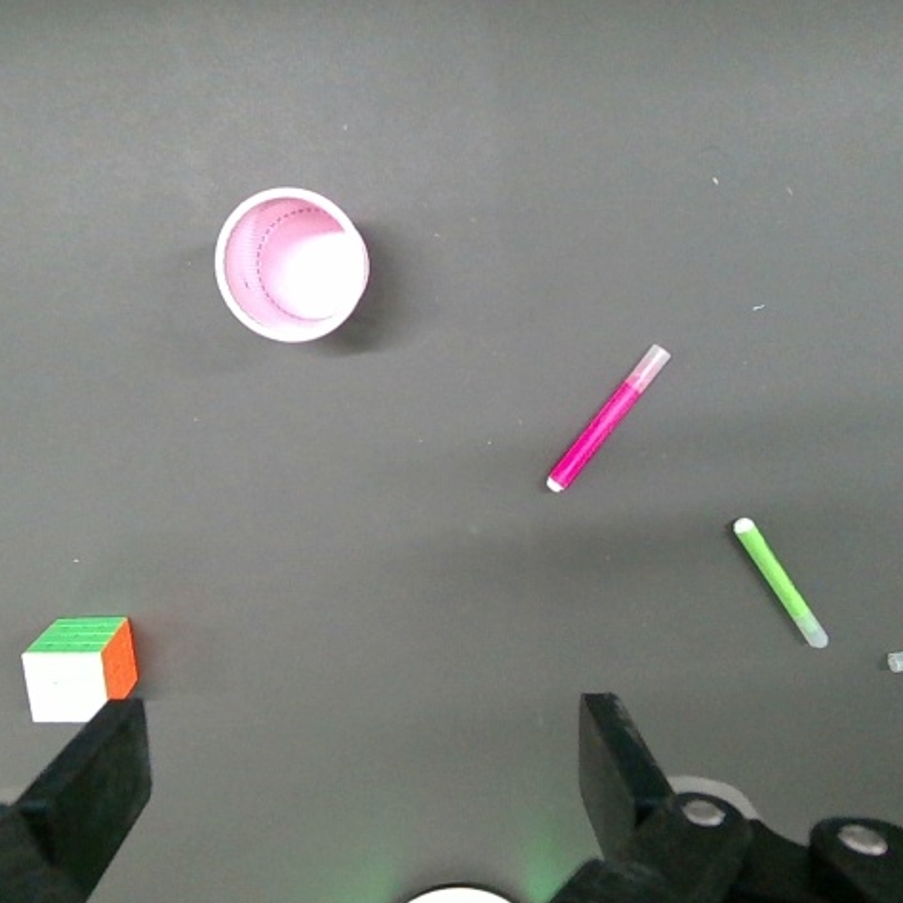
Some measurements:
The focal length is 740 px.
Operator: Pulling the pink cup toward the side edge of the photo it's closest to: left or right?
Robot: left
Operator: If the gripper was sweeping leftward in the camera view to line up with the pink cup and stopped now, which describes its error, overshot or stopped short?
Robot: stopped short
